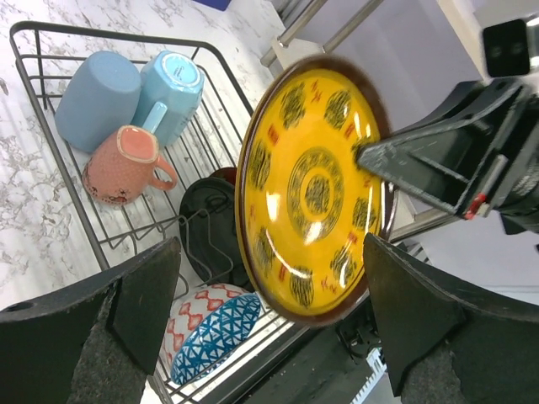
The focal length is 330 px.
Operator: To centre the blue mug @ (99, 100) by extending the frame, which side should I extend, left or right?
Robot: left
Operator: If a marble started at the blue mug @ (99, 100) and rolled straight toward the right edge of the photo, would it cross the photo's centre line?
Robot: yes
Operator: Seen through the front of a slide of this image, which side holds the rack @ (122, 231), left or right?
Robot: left
